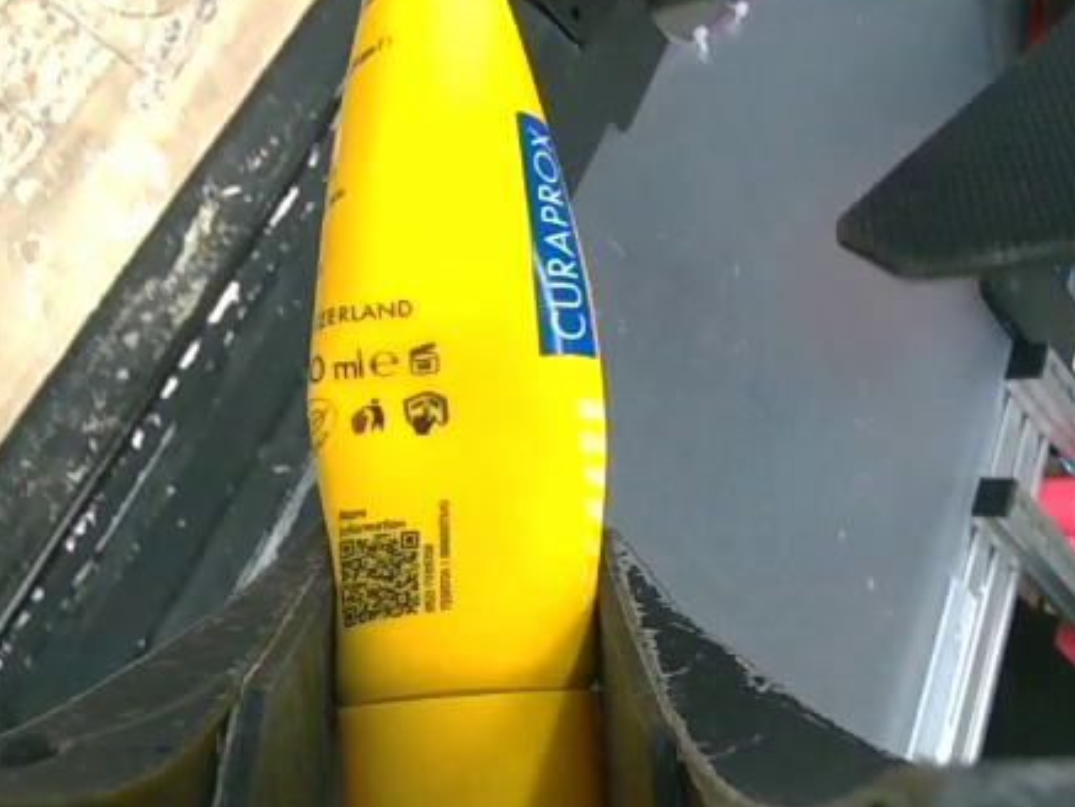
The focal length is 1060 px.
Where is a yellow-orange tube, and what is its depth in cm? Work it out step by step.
Position in the image: (456, 394)
Edge pixels: (310, 359), (597, 338)
Apparent size = sqrt((597 - 310)^2 + (359 - 338)^2) = 288 px
Real size ≈ 3.5 cm
Distance = focal length * real size / apparent size = 1060 * 3.5 / 288 = 12.9 cm
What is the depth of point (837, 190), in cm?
63.8
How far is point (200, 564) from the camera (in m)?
0.367
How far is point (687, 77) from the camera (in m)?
0.553
